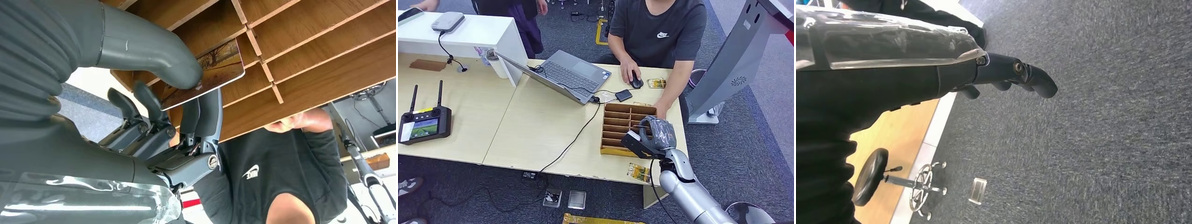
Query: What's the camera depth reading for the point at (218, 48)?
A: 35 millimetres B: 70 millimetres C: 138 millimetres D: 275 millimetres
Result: C: 138 millimetres
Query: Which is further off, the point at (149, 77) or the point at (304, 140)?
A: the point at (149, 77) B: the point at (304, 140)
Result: B: the point at (304, 140)
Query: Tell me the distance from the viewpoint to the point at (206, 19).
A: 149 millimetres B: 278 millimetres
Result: A: 149 millimetres
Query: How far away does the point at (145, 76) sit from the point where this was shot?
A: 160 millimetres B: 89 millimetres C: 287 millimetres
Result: A: 160 millimetres
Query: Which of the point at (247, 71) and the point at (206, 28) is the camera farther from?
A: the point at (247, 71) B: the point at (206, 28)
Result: A: the point at (247, 71)
